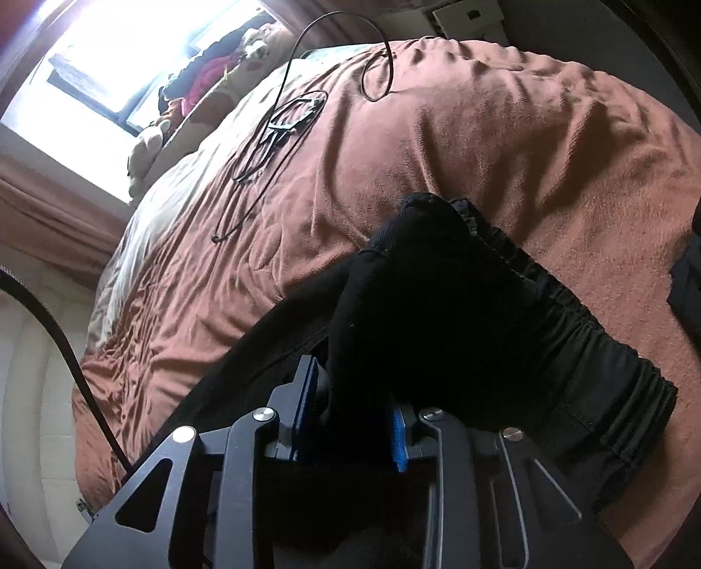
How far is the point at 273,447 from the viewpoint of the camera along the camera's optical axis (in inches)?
2.75

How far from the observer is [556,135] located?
0.111 meters

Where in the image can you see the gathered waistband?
[591,359]

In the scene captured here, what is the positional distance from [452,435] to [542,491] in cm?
3.3

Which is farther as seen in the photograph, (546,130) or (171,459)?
(546,130)

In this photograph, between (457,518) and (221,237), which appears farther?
(221,237)

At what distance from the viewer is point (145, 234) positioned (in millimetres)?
582

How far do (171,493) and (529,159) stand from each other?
21.3cm

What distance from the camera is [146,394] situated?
323mm

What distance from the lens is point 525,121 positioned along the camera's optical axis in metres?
0.118

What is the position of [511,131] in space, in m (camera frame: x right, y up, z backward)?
(0.097, 0.101, -0.124)

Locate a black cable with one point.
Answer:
(271, 144)

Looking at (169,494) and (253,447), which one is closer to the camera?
(169,494)

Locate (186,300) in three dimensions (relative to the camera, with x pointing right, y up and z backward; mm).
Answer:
(-208, -3, -310)

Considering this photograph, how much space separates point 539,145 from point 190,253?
439mm

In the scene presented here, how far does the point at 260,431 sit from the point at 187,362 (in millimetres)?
241

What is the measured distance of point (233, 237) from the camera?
11.13 inches

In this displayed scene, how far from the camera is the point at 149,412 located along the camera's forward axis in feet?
0.995

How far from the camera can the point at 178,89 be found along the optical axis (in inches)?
30.54
